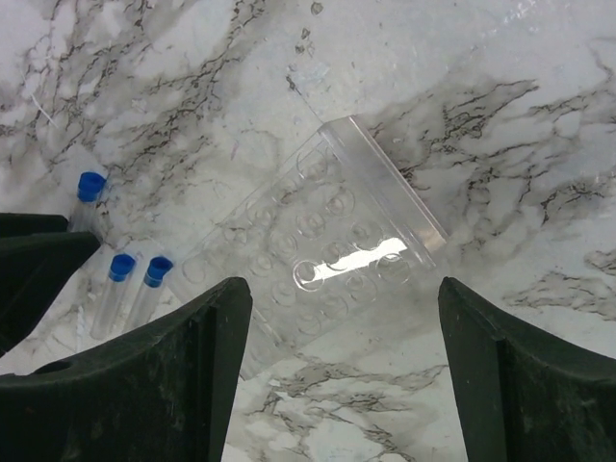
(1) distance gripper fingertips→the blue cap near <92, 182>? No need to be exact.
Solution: 21 centimetres
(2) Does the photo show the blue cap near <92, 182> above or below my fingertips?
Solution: above
